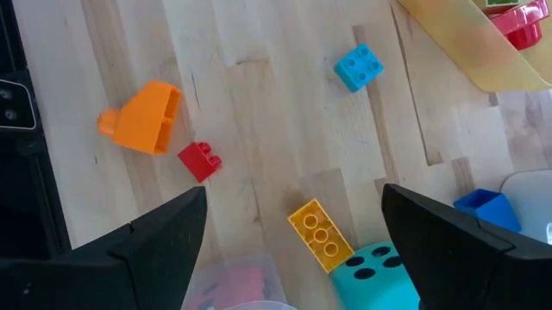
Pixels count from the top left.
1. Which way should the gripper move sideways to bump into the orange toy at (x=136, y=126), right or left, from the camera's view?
Left.
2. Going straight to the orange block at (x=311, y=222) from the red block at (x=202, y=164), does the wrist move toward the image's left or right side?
Right.
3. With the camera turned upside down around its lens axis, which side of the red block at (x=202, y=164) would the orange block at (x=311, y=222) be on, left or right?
Left.
